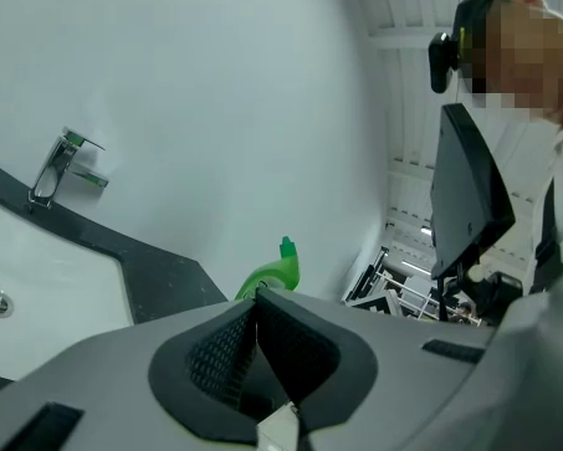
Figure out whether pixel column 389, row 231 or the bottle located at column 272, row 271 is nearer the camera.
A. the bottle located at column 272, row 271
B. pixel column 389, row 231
A.
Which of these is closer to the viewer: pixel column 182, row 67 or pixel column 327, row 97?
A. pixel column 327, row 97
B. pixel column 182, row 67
B.
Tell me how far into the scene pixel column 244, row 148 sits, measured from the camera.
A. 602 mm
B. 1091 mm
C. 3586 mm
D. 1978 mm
A.
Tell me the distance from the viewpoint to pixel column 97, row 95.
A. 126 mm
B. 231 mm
B.
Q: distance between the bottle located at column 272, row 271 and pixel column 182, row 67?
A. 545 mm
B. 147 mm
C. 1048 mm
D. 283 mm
A.
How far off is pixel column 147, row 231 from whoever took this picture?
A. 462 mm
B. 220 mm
A.
